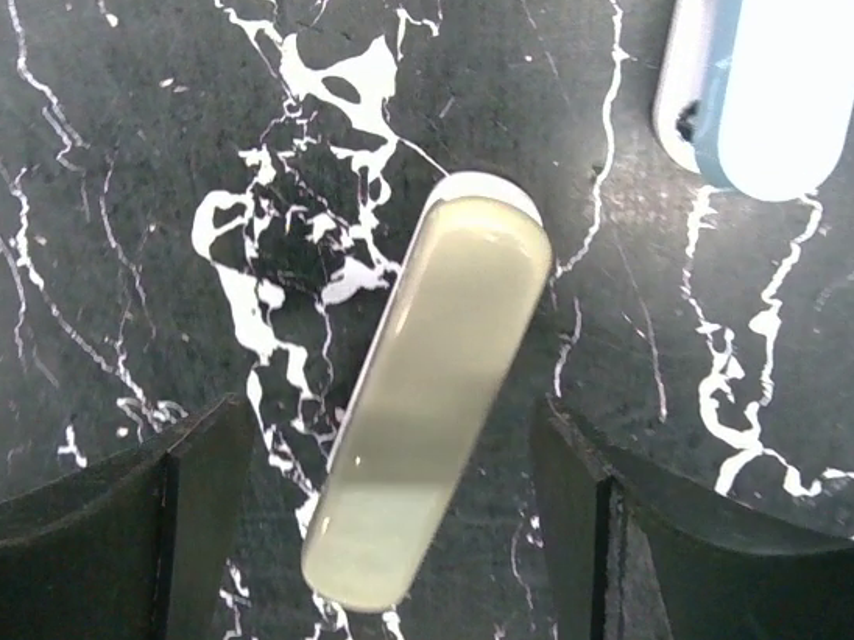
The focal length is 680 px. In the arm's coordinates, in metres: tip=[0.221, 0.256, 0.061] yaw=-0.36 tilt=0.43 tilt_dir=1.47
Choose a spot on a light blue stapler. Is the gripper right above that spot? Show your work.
Light blue stapler: pixel (781, 59)
Going straight down, the gripper lands at: (386, 410)
Gap right in the picture ≈ 0.070 m
Gap up in the picture ≈ 0.072 m
Picture right, in the arm's axes = (cos(yaw), sin(yaw)) = (cos(-0.36), sin(-0.36)) = (0.936, -0.352)
Picture up, in the arm's axes = (-sin(yaw), cos(yaw)) = (0.352, 0.936)
Move = gap right × picture right + gap up × picture up = 0.070 × (0.936, -0.352) + 0.072 × (0.352, 0.936) = (0.091, 0.043) m
Target = tip + move = (0.221, 0.256) + (0.091, 0.043) = (0.312, 0.299) m
Length of the move = √(0.091² + 0.043²) = 0.101 m
Lined up (within 0.02 m)? 0.101 ≥ 0.02, so no
